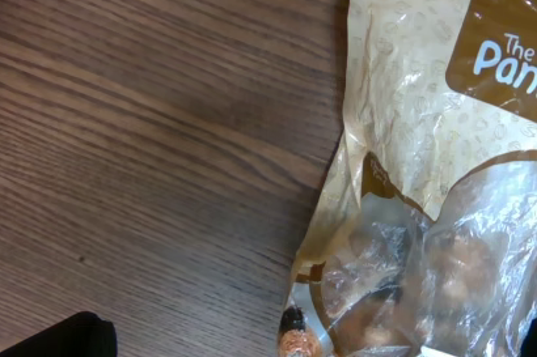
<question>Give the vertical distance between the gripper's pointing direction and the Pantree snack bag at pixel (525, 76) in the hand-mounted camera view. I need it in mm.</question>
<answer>up by 40</answer>
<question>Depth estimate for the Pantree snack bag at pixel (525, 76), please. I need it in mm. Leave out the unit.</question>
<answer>157</answer>
